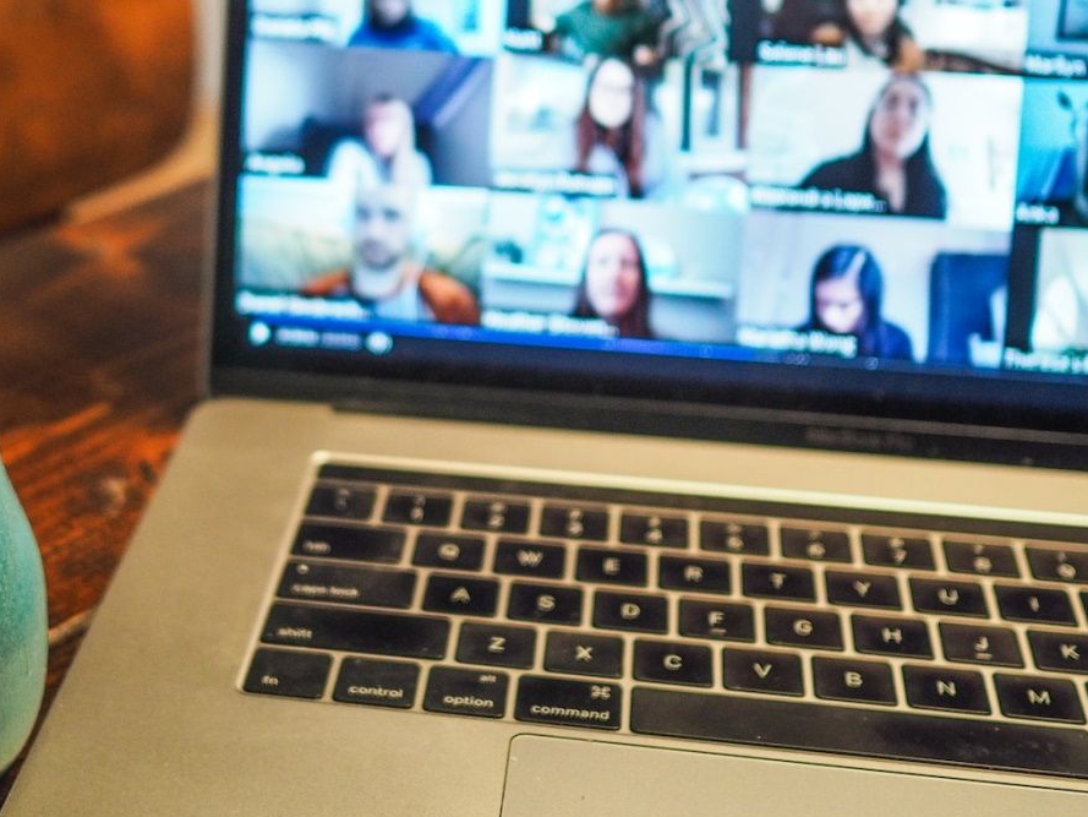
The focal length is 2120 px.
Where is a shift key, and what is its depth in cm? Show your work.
Pixel: (356, 632)
Opposite edges: (268, 624), (450, 638)
Apparent span = √((450 − 268)² + (638 − 624)²) = 183 px
Physical span ≈ 3.9 cm
Depth = focal length × physical span ÷ apparent span = 2120 × 3.9 ÷ 183 = 45.2 cm
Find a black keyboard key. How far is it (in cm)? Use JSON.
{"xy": [865, 730], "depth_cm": 41.7}
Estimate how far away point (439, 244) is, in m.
0.52
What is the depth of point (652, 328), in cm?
51.7
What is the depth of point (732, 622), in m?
0.45
